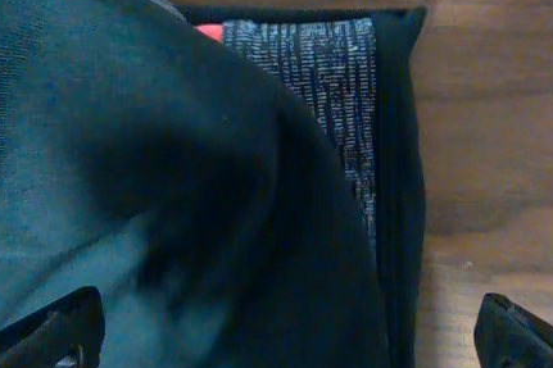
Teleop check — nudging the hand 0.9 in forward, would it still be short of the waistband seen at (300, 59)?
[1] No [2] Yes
[2]
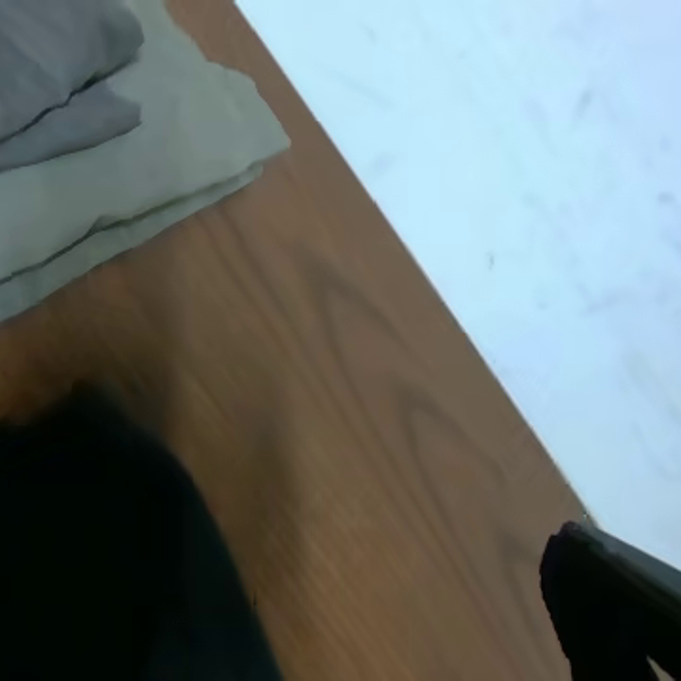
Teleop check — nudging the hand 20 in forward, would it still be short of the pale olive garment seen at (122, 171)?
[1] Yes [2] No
[2]
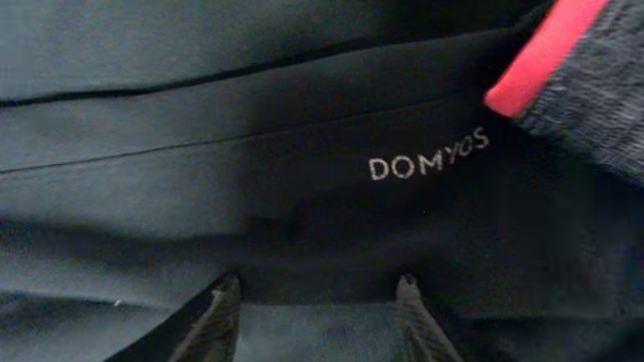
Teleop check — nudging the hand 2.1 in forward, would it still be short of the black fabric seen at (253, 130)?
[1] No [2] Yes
[1]
